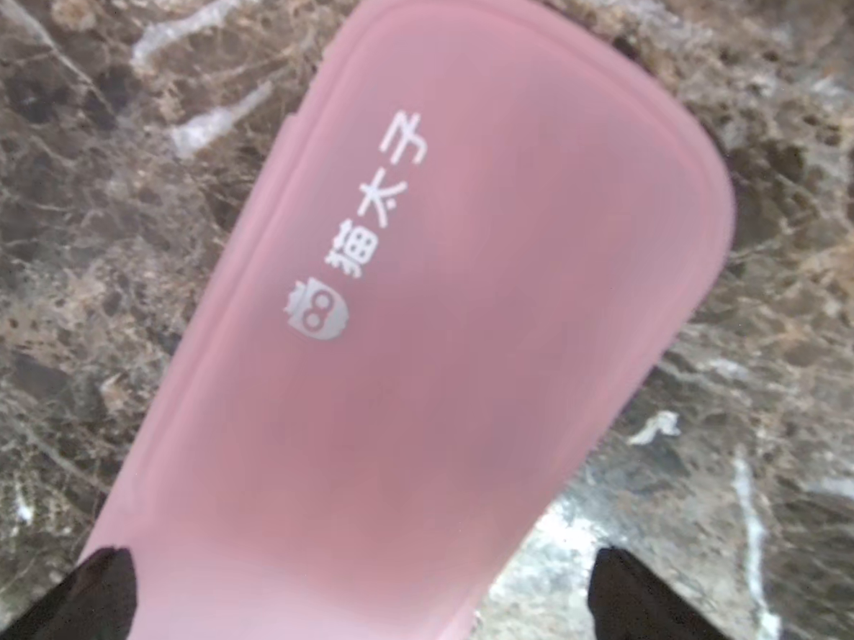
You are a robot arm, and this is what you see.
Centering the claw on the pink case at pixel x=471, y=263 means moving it 1.8 cm to the right and 5.7 cm up.
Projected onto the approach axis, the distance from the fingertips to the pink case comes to 1.2 cm.
